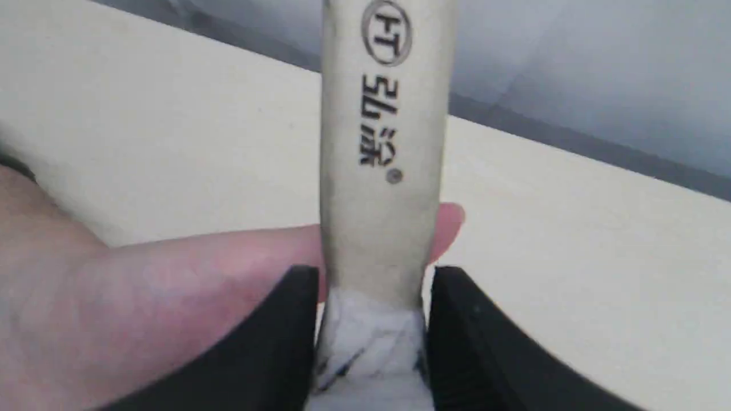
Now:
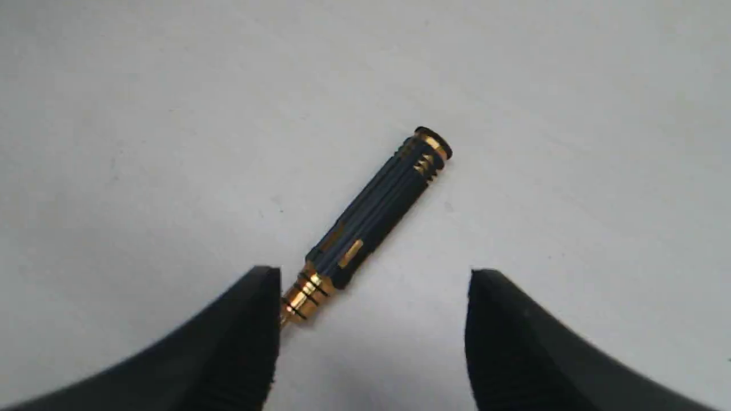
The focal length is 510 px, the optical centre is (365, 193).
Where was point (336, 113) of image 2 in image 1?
out of view
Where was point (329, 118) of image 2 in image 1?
out of view
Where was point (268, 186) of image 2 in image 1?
out of view
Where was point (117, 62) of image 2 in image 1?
out of view
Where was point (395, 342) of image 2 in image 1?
out of view
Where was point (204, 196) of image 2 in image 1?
out of view
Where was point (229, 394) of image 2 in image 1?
on the gripper
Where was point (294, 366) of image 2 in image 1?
out of view
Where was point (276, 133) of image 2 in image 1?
out of view
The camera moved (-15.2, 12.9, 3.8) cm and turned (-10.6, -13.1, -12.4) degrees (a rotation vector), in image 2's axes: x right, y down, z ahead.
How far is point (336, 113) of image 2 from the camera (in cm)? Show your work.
Same point in image 1: out of view, so can't triangulate
Estimated depth ≈ 22.4 cm
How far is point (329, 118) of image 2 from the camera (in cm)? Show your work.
Same point in image 1: out of view, so can't triangulate
Estimated depth ≈ 22.3 cm
